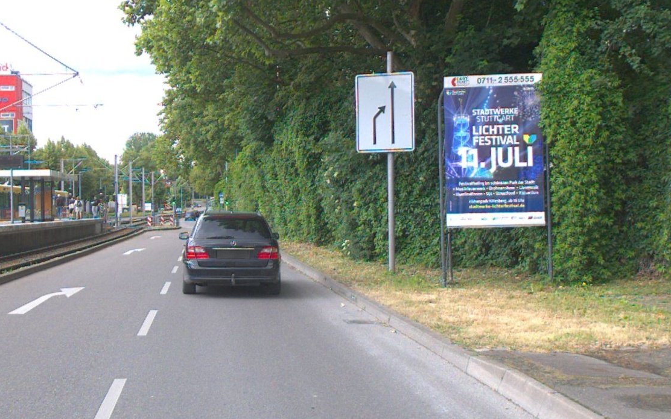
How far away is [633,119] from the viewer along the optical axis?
1790cm

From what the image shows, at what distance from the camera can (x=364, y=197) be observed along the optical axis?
24550mm

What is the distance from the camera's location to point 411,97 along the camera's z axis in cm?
2109

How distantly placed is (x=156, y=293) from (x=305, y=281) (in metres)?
4.00

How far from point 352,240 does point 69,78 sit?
21245 millimetres

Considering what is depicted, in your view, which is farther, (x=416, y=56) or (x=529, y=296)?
(x=416, y=56)

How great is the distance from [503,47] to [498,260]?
466 centimetres

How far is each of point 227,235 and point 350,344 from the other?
584 cm

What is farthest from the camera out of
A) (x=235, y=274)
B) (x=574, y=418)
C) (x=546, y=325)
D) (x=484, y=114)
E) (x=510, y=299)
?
(x=484, y=114)

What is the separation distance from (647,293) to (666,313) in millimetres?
3771

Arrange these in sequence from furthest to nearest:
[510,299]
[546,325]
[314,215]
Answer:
[314,215], [510,299], [546,325]

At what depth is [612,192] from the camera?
17535 millimetres

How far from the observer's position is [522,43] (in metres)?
23.0

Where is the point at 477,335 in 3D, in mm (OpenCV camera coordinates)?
(1551, 1317, 10836)

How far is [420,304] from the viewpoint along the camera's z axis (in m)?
14.1

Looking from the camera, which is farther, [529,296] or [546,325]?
[529,296]

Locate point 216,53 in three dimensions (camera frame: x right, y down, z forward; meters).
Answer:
(-4.22, -5.32, 34.49)

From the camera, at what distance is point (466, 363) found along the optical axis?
958 cm

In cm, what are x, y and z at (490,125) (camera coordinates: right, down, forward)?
(282, -146, 1808)

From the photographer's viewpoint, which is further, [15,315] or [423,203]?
[423,203]

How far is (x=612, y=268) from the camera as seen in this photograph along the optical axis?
17.8 meters

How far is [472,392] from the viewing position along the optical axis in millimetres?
8352

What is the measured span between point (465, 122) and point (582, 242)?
9.65 ft
